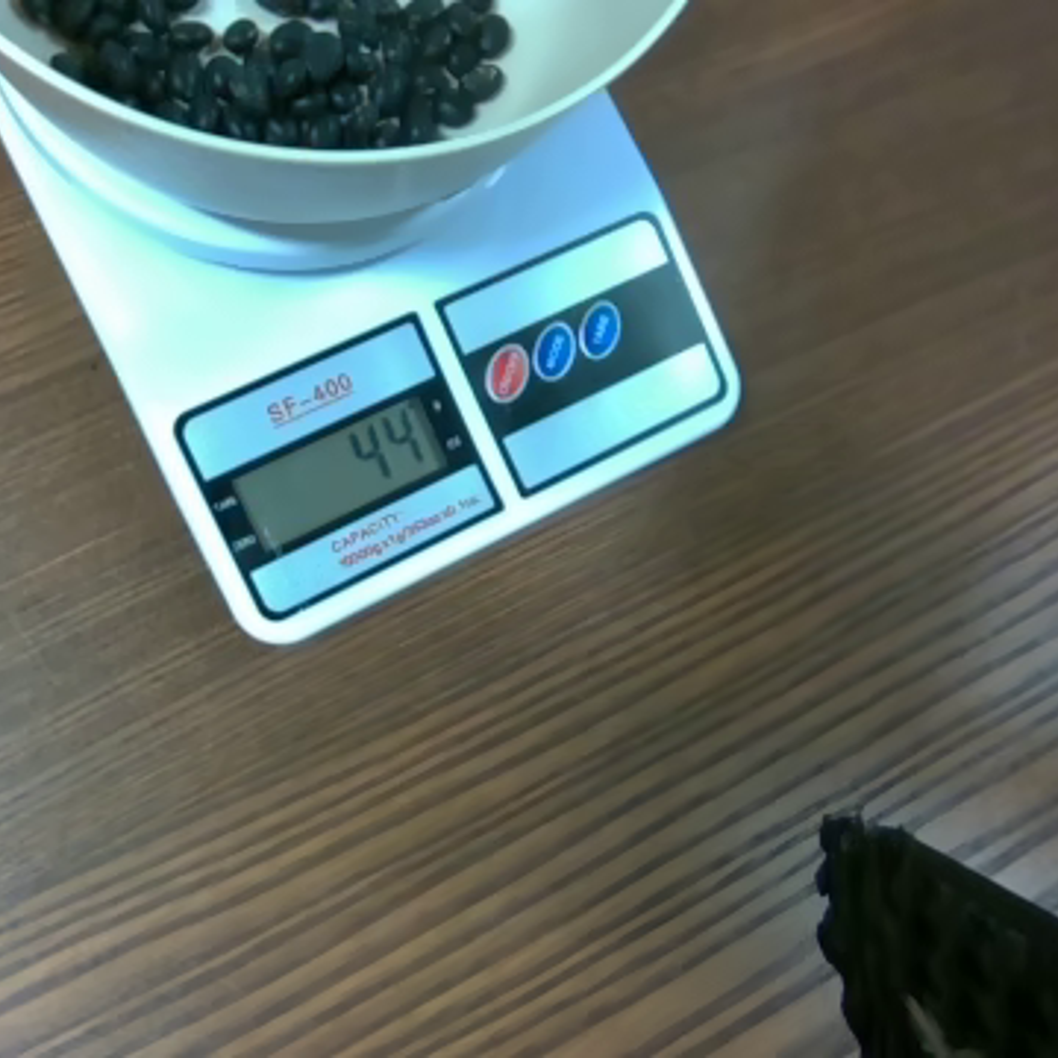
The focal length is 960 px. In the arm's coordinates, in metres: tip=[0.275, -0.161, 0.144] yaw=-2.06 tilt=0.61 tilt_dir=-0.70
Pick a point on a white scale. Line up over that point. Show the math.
White scale: at (389, 401)
Going straight down, the gripper lands at: (310, 741)
Offset right in the picture ≈ 0.017 m
Offset up in the picture ≈ 0.086 m
Picture right, in the arm's axes = (cos(yaw), sin(yaw)) = (cos(-2.06), sin(-2.06)) = (-0.470, -0.883)
Picture up, in the arm's axes = (-sin(yaw), cos(yaw)) = (0.883, -0.470)
Move = offset right · picture right + offset up · picture up = 0.017 · (-0.470, -0.883) + 0.086 · (0.883, -0.470) = (0.068, -0.055) m
New position = tip + move = (0.275, -0.161) + (0.068, -0.055) = (0.343, -0.216) m
Distance to move = √(0.068² + (-0.055)²) = 0.087 m
Lined up before the move (within 0.02 m)? 0.087 ≥ 0.02, so no
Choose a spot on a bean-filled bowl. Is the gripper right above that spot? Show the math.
Bean-filled bowl: at (330, 116)
Going straight down, the gripper lands at: (310, 741)
Offset right in the picture ≈ -0.002 m
Offset up in the picture ≈ 0.145 m
Picture right, in the arm's axes = (cos(yaw), sin(yaw)) = (cos(-2.06), sin(-2.06)) = (-0.470, -0.883)
Picture up, in the arm's axes = (-sin(yaw), cos(yaw)) = (0.883, -0.470)
Move = offset right · picture right + offset up · picture up = -0.002 · (-0.470, -0.883) + 0.145 · (0.883, -0.470) = (0.129, -0.066) m
New position = tip + move = (0.275, -0.161) + (0.129, -0.066) = (0.404, -0.227) m
Distance to move = √(0.129² + (-0.066)²) = 0.145 m
Lined up (within 0.02 m)? 0.145 ≥ 0.02, so no
